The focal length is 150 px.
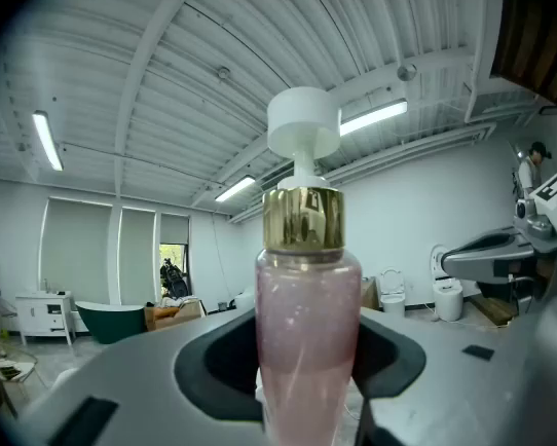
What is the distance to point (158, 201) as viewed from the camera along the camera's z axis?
303.8 cm

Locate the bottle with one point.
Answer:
[307,330]

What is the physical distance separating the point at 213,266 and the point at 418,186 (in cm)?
473.6

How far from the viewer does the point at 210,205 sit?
3.900m

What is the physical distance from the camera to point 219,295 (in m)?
3.651

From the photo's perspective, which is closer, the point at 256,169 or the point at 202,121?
the point at 202,121

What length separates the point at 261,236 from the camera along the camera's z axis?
13.305 feet

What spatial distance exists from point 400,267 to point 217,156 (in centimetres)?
345.5

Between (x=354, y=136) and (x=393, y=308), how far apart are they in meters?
2.604

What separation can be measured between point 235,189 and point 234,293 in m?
2.743

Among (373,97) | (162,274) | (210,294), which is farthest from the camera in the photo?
(210,294)

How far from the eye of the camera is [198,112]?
60.03 inches

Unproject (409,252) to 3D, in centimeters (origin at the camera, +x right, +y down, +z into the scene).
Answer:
(207.9, 45.5, 194.3)

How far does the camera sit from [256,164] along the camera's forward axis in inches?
105.48

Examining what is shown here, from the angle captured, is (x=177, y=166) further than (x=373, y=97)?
Yes

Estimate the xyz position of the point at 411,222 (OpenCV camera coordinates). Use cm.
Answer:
(213.7, -3.2, 198.3)

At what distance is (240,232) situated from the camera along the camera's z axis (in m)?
4.629

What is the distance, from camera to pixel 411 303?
1768 millimetres
